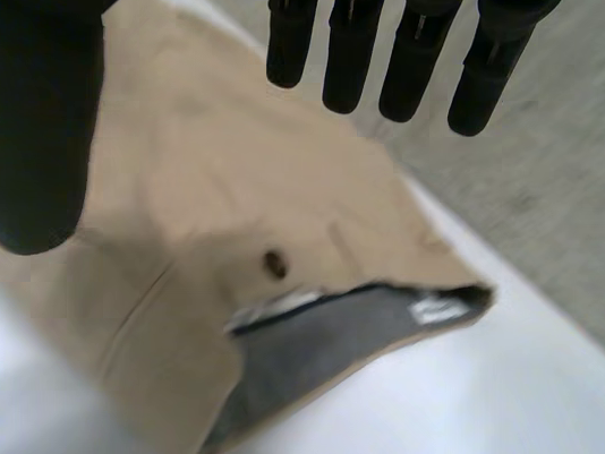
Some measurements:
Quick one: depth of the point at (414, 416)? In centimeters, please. I'd estimate 25.4 centimeters.
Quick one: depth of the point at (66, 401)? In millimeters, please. Roughly 157 millimeters from the viewpoint.
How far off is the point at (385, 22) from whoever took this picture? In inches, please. Close to 25.2 inches.
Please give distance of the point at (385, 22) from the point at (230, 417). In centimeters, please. Around 60.8 centimeters.
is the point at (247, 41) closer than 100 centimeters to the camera yes
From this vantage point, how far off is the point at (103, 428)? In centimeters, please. I'd estimate 15.7 centimeters.
